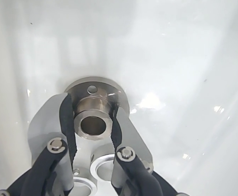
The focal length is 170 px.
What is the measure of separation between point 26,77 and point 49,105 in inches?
1.44

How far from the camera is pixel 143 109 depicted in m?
0.147

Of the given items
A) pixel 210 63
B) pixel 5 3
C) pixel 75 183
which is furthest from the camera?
pixel 75 183

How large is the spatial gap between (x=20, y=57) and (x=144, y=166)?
0.108 metres

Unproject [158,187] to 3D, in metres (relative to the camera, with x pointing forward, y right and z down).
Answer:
(0.073, 0.017, 0.039)

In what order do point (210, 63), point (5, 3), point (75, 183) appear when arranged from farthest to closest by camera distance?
point (75, 183)
point (210, 63)
point (5, 3)

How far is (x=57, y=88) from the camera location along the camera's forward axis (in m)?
0.129

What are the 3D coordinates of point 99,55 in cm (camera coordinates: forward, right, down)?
(12.0, -1.4, -3.0)

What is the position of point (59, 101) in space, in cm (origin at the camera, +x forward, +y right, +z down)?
(10.8, -3.9, 0.2)

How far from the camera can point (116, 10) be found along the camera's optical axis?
0.108 meters

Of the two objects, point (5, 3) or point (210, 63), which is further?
point (210, 63)

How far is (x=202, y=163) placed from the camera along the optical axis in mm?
193

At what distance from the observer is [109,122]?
0.416 feet

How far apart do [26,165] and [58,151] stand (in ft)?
0.428

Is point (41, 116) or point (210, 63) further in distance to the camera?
point (210, 63)

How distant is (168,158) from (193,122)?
50 mm

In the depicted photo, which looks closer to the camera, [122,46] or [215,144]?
[122,46]

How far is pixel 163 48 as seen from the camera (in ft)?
0.404

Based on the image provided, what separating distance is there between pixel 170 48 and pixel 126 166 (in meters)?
0.084

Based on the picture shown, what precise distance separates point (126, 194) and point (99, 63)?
0.086 m

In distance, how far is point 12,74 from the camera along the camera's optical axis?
11.9cm

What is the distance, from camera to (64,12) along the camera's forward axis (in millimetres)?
104

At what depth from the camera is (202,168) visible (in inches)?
7.82
